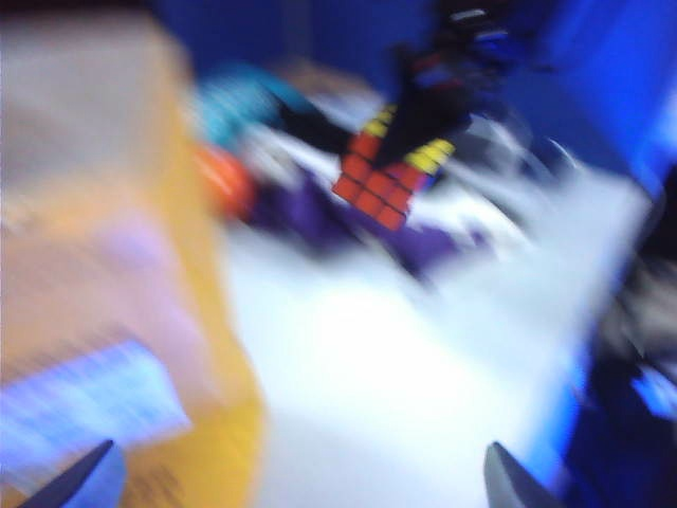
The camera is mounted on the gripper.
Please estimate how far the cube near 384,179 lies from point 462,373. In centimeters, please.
19.5 centimeters.

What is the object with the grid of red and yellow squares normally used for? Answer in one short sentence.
It is a puzzle that people twist and turn to match the colors on each side.

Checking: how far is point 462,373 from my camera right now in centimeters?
41.6 centimeters.

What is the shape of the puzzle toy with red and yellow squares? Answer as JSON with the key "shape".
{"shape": "cube"}

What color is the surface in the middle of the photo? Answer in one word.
White

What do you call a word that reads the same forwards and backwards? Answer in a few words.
It's called a palindrome.

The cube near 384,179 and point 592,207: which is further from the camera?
Point 592,207.

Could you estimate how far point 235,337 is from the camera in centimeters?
27.3 centimeters.

